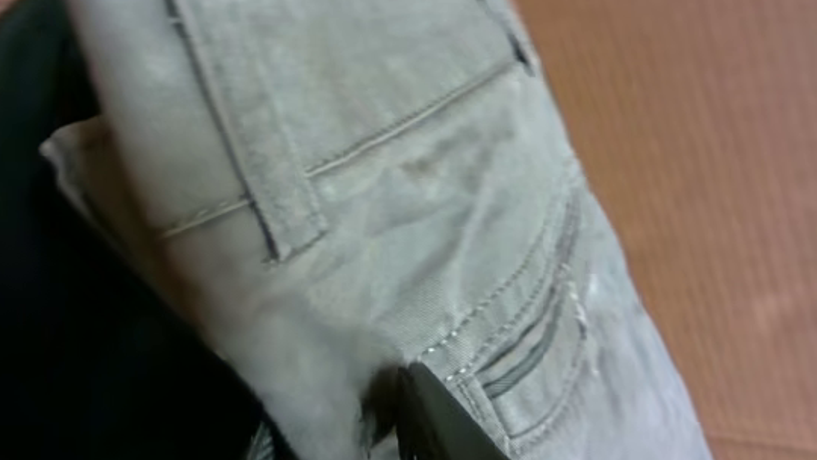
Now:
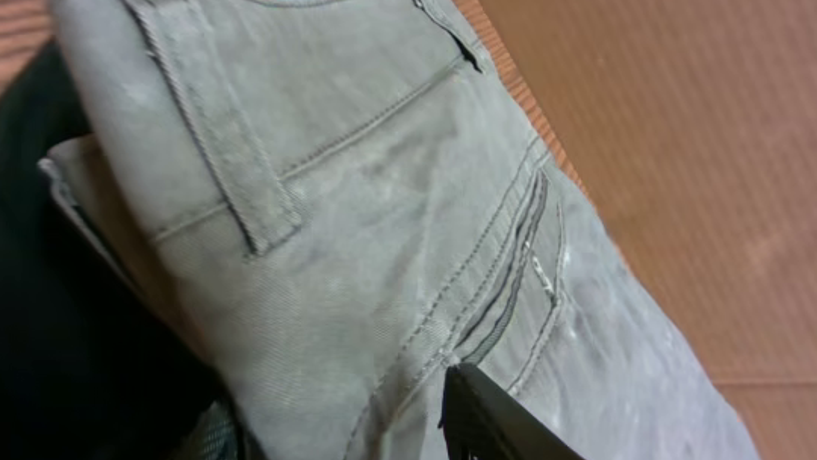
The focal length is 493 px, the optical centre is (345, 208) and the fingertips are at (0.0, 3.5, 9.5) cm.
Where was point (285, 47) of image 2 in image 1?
[332, 22]
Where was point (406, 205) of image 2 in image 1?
[450, 207]
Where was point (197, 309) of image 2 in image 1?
[211, 316]
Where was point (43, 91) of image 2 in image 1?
[48, 21]
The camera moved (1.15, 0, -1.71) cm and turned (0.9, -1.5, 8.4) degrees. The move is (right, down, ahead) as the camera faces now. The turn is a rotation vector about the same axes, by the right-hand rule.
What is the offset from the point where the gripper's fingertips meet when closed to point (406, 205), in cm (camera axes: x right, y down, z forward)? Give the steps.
Same point in image 1: (450, 207)
Lens distortion: small
With the camera's turn undone = (450, 207) rotated by (-0.9, 1.5, -8.4) degrees = (463, 198)
Shift in x = 463 - 406 = 57 px
Pixels from centre = 463 - 345 = 118 px
Depth = (focal length * move right - pixels from centre * move ahead) / shift = (493 * 1.15 - 118 * (-1.71)) / 57 = (566.95 - (-201.78)) / 57 = 768.73 / 57 = 13.5 cm
Right of the camera = (x - centre x) * depth / focal length = (406 - 345) * 13.5 / 493 = 1.7 cm
Down from the camera = (y - centre y) * depth / focal length = (205 - 208) * 13.5 / 493 = -0.1 cm
From the fingertips = (right, down, depth) - fingertips = (1.7, -0.1, 13.5) - (0.0, 3.5, 9.5) = (1.7, -3.6, 4.0) cm
Would closing now pinch that exact spot? no
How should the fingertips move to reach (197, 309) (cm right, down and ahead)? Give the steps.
Same point in image 1: (211, 316)
Lens distortion: small
With the camera's turn undone = (211, 316) rotated by (-0.9, 1.5, -8.4) degrees = (242, 341)
Shift in x = 242 - 197 = 45 px
Pixels from centre = 242 - 345 = -103 px
Depth = (focal length * move right - pixels from centre * move ahead) / shift = (493 * 1.15 - (-103) * (-1.71)) / 45 = (566.95 - 176.13) / 45 = 390.82 / 45 = 8.7 cm
Right of the camera = (x - centre x) * depth / focal length = (197 - 345) * 8.7 / 493 = -2.6 cm
Down from the camera = (y - centre y) * depth / focal length = (309 - 208) * 8.7 / 493 = 1.8 cm
From the fingertips = (right, down, depth) - fingertips = (-2.6, 1.8, 8.7) - (0.0, 3.5, 9.5) = (-2.6, -1.7, -0.8) cm
Would closing now pinch that exact spot? no
